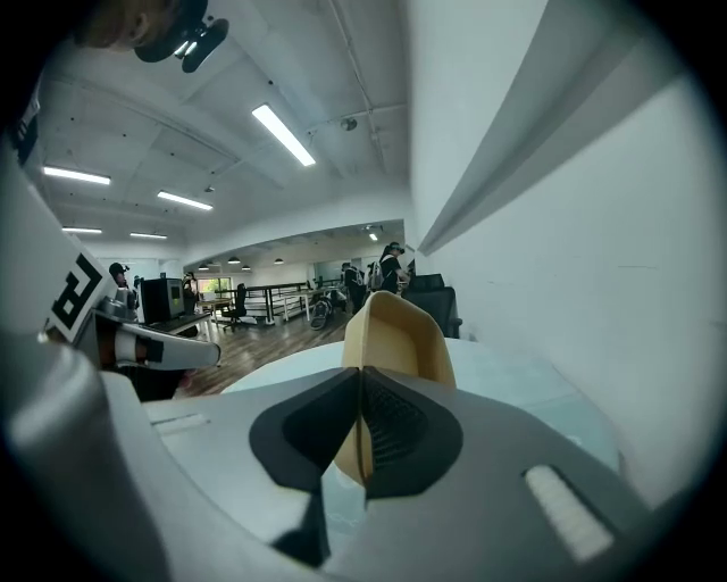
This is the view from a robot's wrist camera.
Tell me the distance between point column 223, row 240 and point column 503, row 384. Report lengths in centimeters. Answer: 602.6
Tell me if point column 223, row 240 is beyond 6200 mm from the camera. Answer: No
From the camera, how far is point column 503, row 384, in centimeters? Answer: 36.1
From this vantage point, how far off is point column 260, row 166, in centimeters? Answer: 261.4
